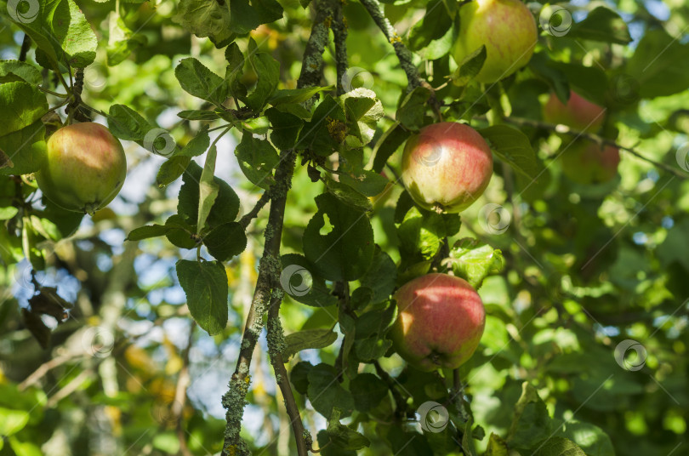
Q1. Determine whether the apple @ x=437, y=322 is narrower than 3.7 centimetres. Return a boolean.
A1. false

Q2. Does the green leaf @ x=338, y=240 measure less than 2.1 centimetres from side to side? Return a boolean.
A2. false

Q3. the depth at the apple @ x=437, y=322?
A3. 71.0 centimetres

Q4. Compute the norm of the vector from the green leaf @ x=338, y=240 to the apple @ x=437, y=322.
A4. 9.4 centimetres

